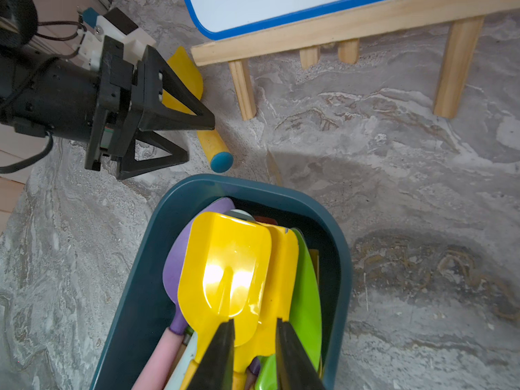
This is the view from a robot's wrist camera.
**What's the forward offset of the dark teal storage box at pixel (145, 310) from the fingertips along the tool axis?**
7.9 cm

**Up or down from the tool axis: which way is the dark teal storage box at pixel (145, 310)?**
down

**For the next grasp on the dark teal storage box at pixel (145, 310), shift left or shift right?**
left

